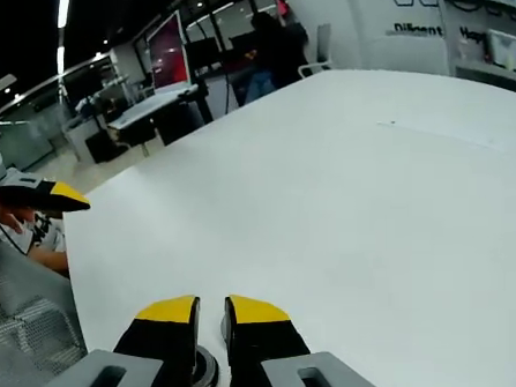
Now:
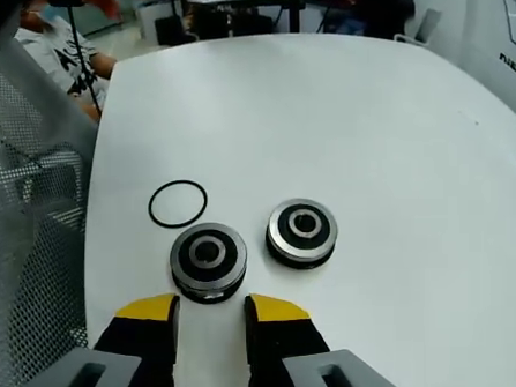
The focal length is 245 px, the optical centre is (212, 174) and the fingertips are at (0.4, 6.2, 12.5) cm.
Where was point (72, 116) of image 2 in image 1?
[36, 274]
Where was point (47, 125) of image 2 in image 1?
[21, 287]
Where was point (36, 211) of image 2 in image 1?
[38, 357]
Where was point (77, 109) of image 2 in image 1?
[40, 268]
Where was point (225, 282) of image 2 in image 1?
[204, 382]
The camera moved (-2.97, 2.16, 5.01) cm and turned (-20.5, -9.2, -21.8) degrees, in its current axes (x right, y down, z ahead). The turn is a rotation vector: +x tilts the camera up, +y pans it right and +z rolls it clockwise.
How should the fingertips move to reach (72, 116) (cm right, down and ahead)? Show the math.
Same point in image 1: (36, 274)
Lens distortion: too large to triangulate
Estimated depth: about 25.1 cm
Right of the camera: about -16.7 cm
Down from the camera: about -6.9 cm
From the fingertips = (right, down, depth) - fingertips = (-16.7, -6.9, 25.1) - (0.4, 6.2, 12.5) = (-17.1, -13.1, 12.6) cm
Between the fingers? no
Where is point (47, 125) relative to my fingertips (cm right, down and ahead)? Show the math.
Same point in image 1: (21, 287)
Lens distortion: too large to triangulate
Estimated depth: about 21.0 cm
Right of the camera: about -17.2 cm
Down from the camera: about -5.1 cm
From the fingertips = (right, down, depth) - fingertips = (-17.2, -5.1, 21.0) - (0.4, 6.2, 12.5) = (-17.6, -11.3, 8.5) cm
Between the fingers? no
